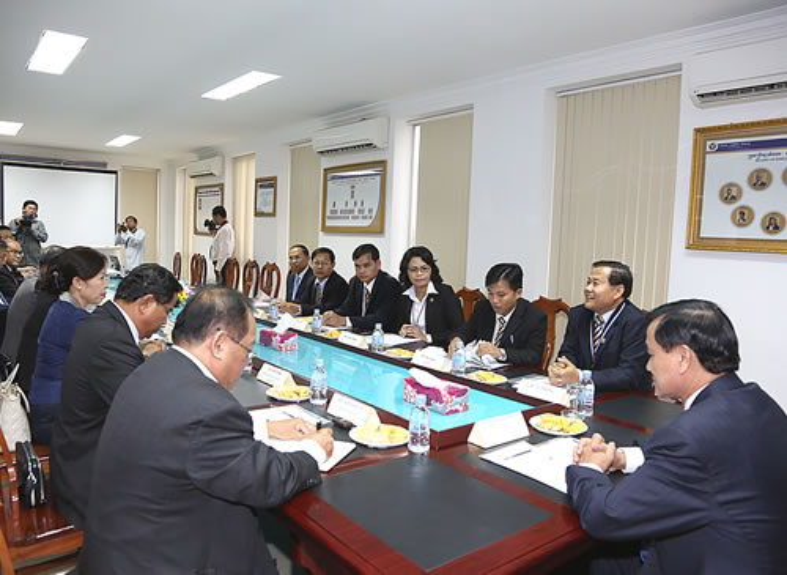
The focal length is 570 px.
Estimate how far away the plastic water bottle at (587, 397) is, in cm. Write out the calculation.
Opposite edges: (587, 370), (584, 418)
True size ≈ 16.9 cm
Apparent size = sqrt((587 - 584)^2 + (418 - 370)^2) = 48 px
Distance = focal length * true size / apparent size = 570 * 16.9 / 48 = 200.7 cm
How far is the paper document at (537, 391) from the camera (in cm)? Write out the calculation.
Opposite edges: (515, 381), (568, 395)
True size ≈ 21.8 cm
Apparent size = sqrt((568 - 515)^2 + (395 - 381)^2) = 55 px
Distance = focal length * true size / apparent size = 570 * 21.8 / 55 = 225.9 cm
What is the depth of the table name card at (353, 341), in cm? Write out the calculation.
Opposite edges: (339, 335), (368, 344)
True size ≈ 17.1 cm
Apparent size = sqrt((368 - 339)^2 + (344 - 335)^2) = 30 px
Distance = focal length * true size / apparent size = 570 * 17.1 / 30 = 324.9 cm
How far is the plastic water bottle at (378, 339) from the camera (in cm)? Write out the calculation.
Opposite edges: (378, 323), (377, 352)
True size ≈ 15.4 cm
Apparent size = sqrt((378 - 377)^2 + (352 - 323)^2) = 29 px
Distance = focal length * true size / apparent size = 570 * 15.4 / 29 = 302.7 cm
